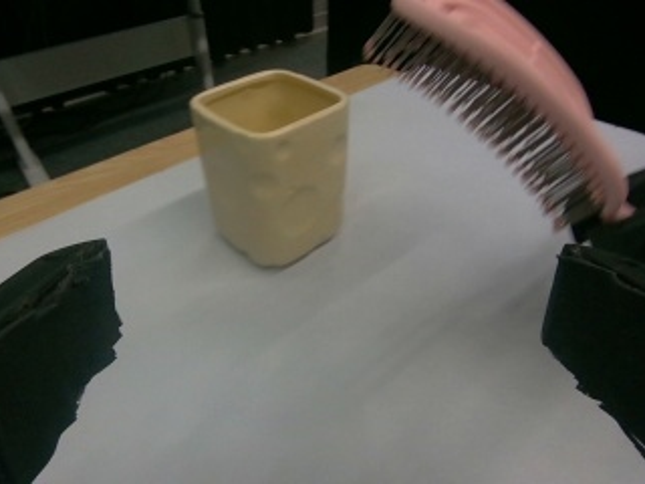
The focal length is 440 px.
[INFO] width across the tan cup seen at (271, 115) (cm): 9.4
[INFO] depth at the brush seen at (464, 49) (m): 0.145
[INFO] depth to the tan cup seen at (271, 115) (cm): 33.0
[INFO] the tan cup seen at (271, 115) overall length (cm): 13.9
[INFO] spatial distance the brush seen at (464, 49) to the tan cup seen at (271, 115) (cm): 20.0
